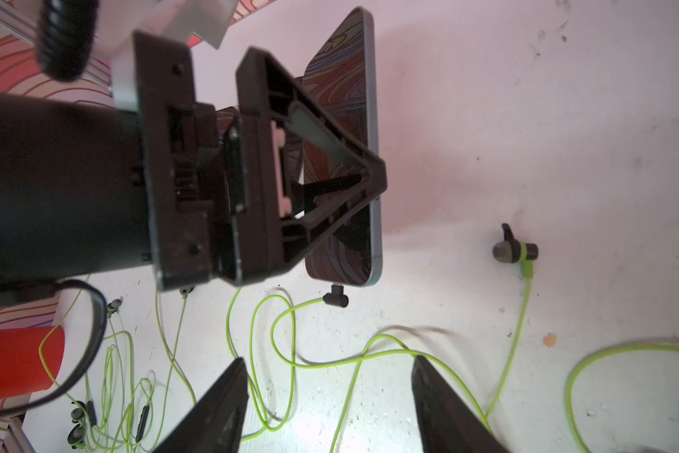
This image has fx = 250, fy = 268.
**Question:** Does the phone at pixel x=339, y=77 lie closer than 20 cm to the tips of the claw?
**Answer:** yes

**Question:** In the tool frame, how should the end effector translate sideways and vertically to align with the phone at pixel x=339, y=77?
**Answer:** 0.4 cm right and 9.4 cm up

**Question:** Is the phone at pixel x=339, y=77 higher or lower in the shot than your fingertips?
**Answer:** higher

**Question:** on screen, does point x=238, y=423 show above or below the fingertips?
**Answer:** below

